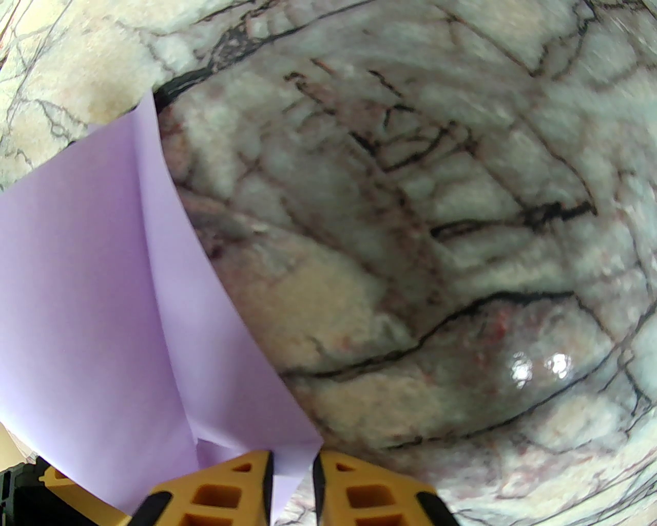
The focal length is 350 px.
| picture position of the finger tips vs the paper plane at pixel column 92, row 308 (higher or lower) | lower |
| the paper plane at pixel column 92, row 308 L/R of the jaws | left |
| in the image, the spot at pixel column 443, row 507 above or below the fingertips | below |
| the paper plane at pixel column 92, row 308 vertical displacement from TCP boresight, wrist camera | 1.6 inches up |
